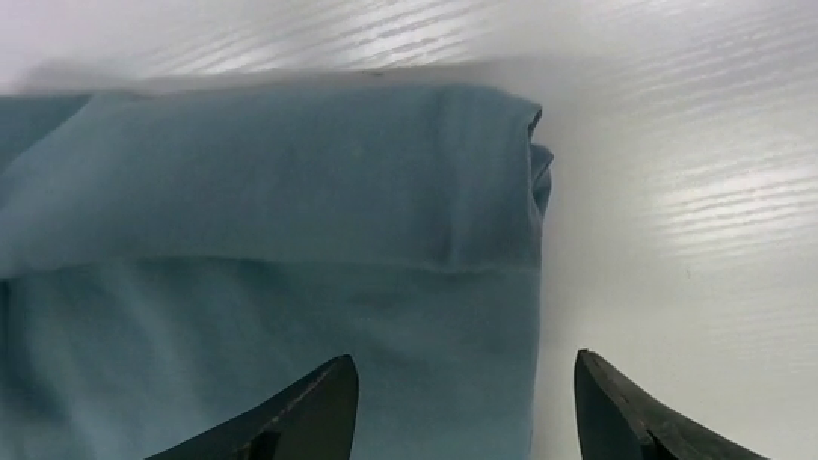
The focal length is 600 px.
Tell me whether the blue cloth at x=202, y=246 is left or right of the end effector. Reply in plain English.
Relative to the gripper, the blue cloth at x=202, y=246 is on the left.

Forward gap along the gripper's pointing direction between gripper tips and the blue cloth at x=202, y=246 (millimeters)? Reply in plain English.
Along the gripper's pointing direction, the blue cloth at x=202, y=246 lies ahead of the fingertips by 55 mm.

